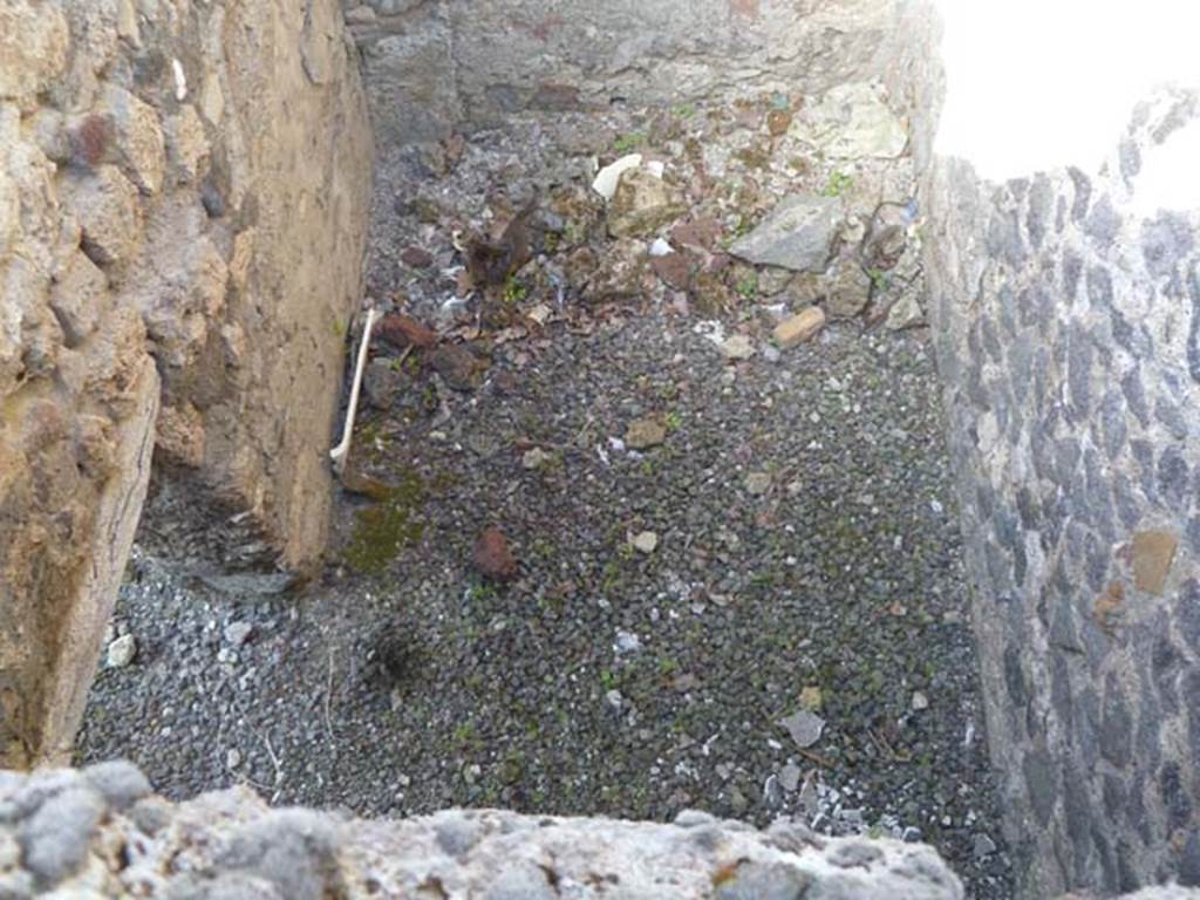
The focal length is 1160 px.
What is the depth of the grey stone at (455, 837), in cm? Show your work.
Endpoints: (434, 834), (480, 834)
True size ≈ 4.5 cm
Size in the image = 480 − 434 = 46 px
Depth = focal length × true size ÷ size in the image = 1160 × 4.5 ÷ 46 = 113.5 cm
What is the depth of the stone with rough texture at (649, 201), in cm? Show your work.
Endpoints: (606, 207), (684, 207)
True size ≈ 24.0 cm
Size in the image = 684 − 606 = 78 px
Depth = focal length × true size ÷ size in the image = 1160 × 24.0 ÷ 78 = 356.9 cm
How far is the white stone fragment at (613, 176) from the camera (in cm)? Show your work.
Endpoints: (639, 153), (600, 197)
True size ≈ 18.5 cm
Size in the image = √((639 − 600)² + (197 − 153)²) = 59 px
Depth = focal length × true size ÷ size in the image = 1160 × 18.5 ÷ 59 = 363.7 cm
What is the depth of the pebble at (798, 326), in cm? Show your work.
Endpoints: (774, 341), (824, 313)
True size ≈ 16.5 cm
Size in the image = √((824 − 774)² + (341 − 313)²) = 57 px
Depth = focal length × true size ÷ size in the image = 1160 × 16.5 ÷ 57 = 335.8 cm
